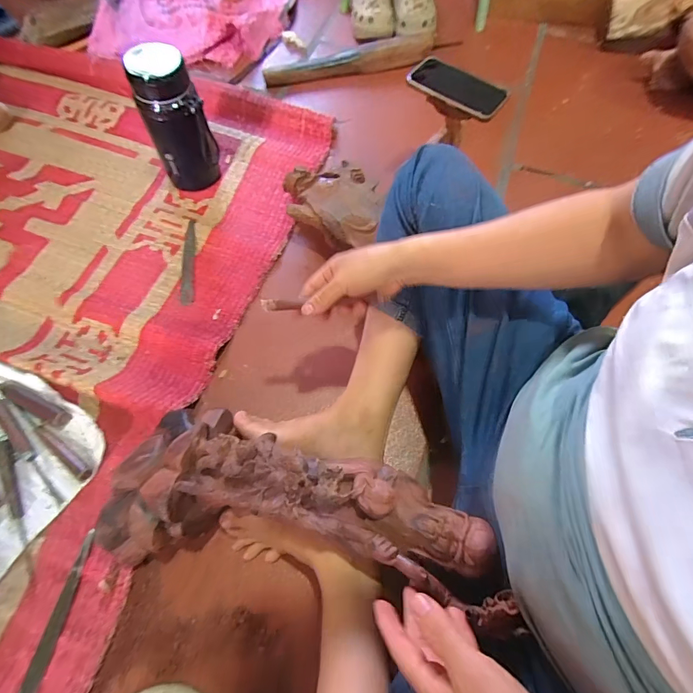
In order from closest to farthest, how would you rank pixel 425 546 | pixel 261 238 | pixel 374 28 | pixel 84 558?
pixel 425 546, pixel 84 558, pixel 261 238, pixel 374 28

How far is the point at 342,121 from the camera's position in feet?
2.77

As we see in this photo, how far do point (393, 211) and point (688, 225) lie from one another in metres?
0.31

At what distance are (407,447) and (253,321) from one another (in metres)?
0.31

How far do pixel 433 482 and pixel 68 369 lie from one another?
1.783 ft

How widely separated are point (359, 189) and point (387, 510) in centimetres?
50.3

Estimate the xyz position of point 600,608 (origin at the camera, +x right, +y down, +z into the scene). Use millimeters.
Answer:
(159, 164, 247)

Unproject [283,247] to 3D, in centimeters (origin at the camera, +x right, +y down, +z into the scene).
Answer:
(-11.1, -17.5, 70.1)

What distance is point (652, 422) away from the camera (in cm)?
20.3

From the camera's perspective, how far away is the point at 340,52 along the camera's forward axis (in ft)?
2.97

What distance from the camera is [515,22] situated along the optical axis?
3.212ft

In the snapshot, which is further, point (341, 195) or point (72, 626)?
point (341, 195)

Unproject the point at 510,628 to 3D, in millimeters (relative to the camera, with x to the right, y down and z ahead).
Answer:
(124, 213, 299)

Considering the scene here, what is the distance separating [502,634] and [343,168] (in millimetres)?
662

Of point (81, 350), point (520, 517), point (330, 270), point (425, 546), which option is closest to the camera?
point (520, 517)

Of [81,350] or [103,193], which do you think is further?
[103,193]

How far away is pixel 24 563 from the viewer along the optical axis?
485 mm

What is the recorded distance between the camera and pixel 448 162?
48.0 cm

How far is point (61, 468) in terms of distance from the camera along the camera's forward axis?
1.746 feet

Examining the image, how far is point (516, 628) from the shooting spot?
297 mm

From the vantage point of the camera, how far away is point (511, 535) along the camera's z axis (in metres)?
0.29

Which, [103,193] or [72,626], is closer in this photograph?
[72,626]

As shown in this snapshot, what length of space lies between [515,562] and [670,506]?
0.13 meters
